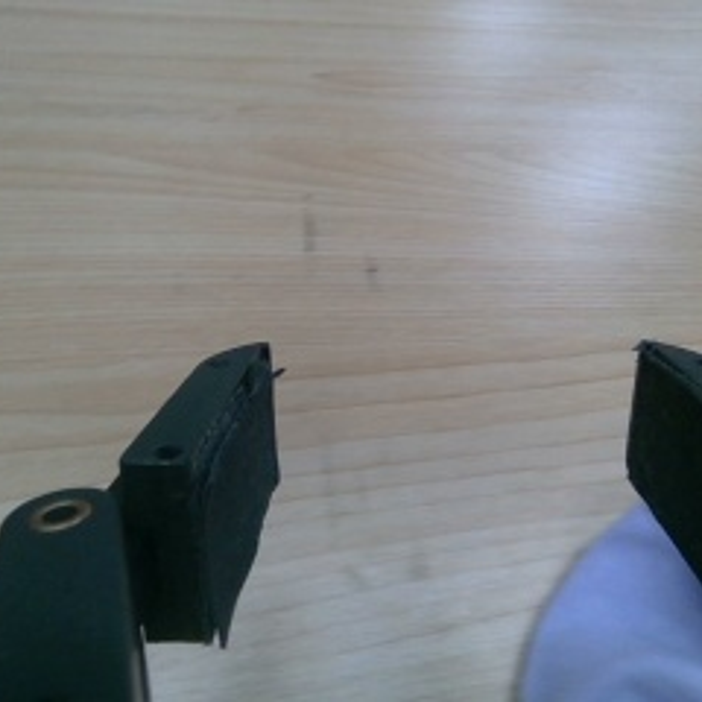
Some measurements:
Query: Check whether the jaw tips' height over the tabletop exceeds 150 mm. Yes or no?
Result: no
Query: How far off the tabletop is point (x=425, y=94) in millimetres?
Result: 0 mm
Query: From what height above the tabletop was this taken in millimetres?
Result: 161 mm
